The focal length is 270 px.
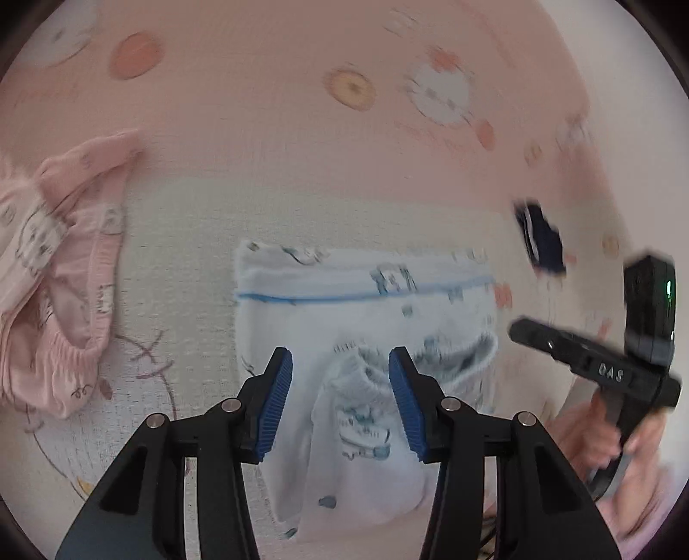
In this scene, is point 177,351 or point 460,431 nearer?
point 460,431

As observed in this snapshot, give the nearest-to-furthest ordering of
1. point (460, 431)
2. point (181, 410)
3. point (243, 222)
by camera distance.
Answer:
point (460, 431) < point (181, 410) < point (243, 222)

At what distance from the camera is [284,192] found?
0.621ft

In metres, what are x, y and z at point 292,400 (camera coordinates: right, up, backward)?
(-0.031, -0.072, -0.153)

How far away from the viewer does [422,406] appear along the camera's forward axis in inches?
3.02

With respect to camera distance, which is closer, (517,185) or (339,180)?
(339,180)

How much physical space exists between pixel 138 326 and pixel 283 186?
0.473ft

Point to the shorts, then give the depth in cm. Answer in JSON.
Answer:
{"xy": [366, 310], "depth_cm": 19.4}

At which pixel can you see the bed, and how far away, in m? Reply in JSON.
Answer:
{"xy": [181, 241], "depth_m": 0.147}

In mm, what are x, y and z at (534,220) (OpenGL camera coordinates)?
(378, 127, -406)

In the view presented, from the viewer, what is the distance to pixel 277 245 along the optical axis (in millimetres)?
177

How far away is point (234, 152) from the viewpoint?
0.571 ft

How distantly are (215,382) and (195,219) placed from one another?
10.6 centimetres

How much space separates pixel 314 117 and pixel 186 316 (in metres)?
0.21

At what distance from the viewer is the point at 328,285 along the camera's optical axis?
0.19m

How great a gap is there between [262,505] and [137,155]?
0.871 feet

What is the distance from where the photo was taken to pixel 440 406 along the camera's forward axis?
0.07 metres

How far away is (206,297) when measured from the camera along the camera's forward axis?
0.487 feet

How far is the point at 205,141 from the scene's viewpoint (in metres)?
0.16
